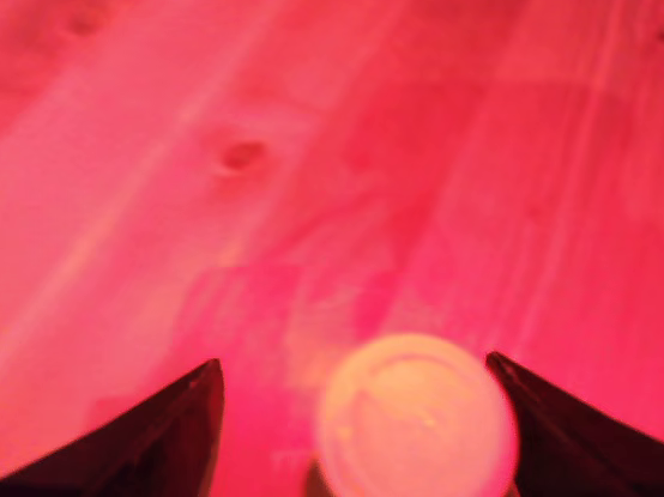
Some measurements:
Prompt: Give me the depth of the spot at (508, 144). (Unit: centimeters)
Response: 18.1

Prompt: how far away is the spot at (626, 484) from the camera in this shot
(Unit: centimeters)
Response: 7.3

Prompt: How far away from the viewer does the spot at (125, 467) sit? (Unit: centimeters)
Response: 8.3

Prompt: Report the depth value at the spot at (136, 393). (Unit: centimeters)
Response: 13.9

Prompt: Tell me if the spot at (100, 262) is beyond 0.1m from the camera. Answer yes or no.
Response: yes

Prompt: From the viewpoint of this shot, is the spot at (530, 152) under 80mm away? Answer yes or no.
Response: no

